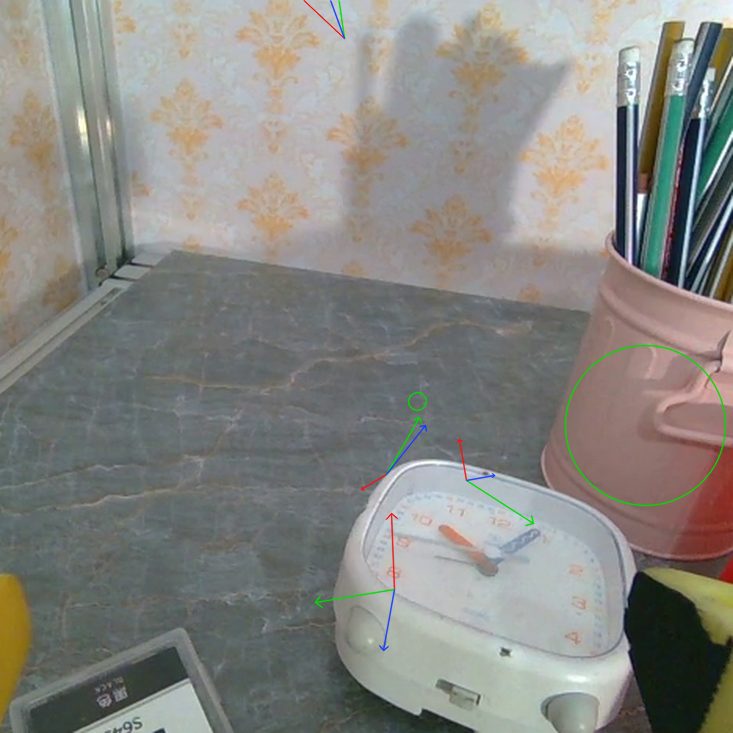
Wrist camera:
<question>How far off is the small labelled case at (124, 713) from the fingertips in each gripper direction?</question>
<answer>58 mm left; 98 mm down; 50 mm forward</answer>
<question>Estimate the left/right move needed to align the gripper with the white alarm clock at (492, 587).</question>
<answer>56 mm right</answer>
